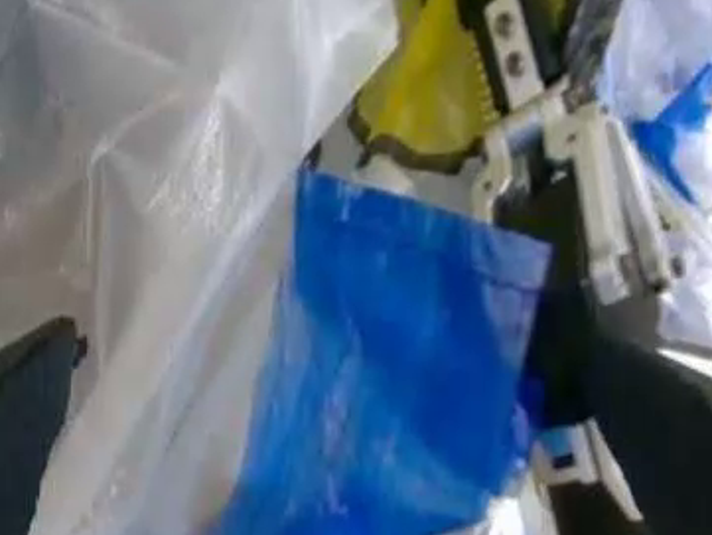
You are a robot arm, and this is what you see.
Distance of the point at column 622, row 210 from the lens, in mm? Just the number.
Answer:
182
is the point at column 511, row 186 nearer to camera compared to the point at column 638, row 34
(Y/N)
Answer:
Y
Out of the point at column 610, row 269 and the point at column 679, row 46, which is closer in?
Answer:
point at column 610, row 269
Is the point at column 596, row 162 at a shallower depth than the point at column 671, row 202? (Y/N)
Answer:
Y
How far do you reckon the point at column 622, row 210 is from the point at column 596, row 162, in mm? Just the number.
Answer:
12
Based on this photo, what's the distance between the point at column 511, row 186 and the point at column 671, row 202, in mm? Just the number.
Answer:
629
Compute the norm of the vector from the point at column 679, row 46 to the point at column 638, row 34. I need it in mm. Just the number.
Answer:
44
